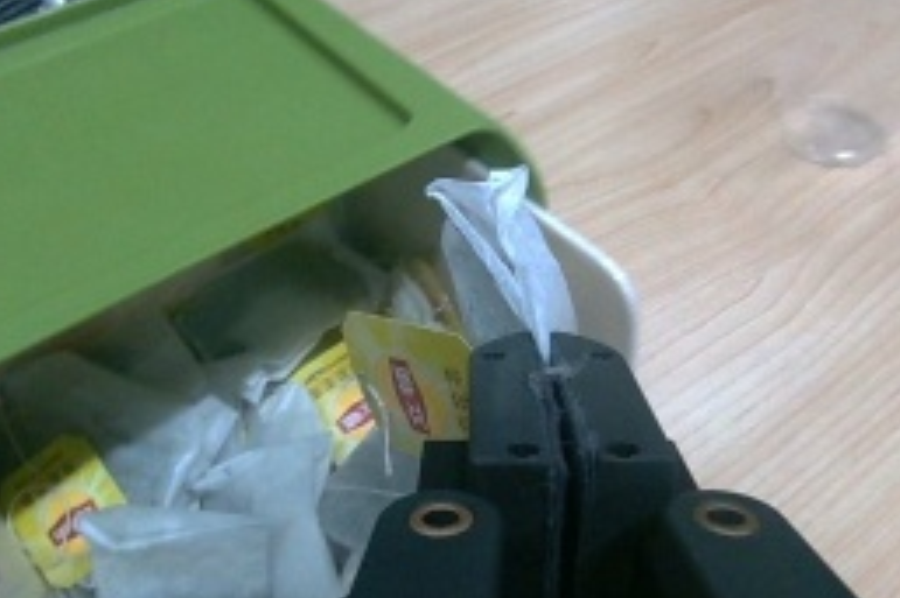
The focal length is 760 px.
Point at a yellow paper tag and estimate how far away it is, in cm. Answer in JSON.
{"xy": [327, 375], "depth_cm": 21.1}
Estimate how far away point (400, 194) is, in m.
0.201
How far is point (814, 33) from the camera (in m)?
0.302
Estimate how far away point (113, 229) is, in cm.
15.0
